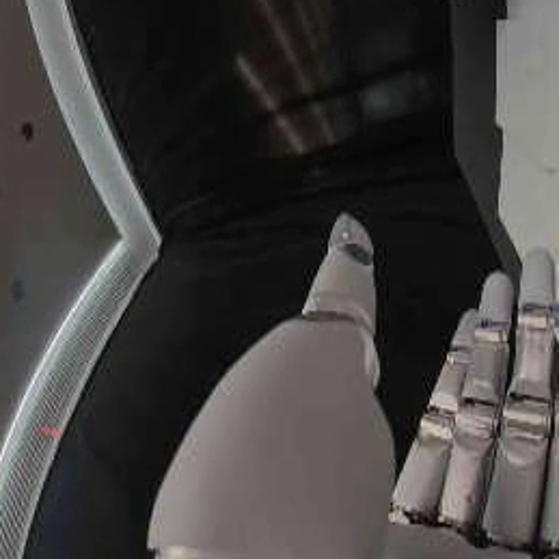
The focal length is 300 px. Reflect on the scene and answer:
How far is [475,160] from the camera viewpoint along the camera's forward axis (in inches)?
15.61

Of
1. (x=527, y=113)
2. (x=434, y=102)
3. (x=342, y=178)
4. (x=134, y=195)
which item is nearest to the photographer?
(x=527, y=113)

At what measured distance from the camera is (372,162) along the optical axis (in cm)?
115.0

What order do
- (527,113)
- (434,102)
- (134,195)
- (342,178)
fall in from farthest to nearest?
(134,195), (342,178), (434,102), (527,113)

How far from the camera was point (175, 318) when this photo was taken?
1495 mm

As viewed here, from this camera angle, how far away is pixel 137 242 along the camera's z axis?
2.143 m

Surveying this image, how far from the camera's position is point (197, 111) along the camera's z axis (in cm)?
137.9

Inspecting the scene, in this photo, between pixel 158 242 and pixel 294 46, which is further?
pixel 158 242

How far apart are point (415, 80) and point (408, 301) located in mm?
617

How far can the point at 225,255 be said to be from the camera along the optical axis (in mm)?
1506

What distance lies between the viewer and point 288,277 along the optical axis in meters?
1.137

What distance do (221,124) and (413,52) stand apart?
0.867m

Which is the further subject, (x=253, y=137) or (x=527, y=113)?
(x=253, y=137)

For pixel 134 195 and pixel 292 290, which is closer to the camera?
pixel 292 290

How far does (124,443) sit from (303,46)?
5.010 ft

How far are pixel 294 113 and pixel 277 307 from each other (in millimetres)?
634

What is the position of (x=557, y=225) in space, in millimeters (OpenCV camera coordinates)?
(248, -56, 190)

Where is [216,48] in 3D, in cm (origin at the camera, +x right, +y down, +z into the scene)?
(-29.7, -75.3, 113.4)

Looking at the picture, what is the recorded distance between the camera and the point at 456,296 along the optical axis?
720mm

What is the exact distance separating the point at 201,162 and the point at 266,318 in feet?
2.837

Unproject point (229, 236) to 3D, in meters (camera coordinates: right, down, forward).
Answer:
(-0.263, -0.182, 1.591)

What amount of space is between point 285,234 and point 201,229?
792 millimetres

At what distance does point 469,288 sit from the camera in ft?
2.340
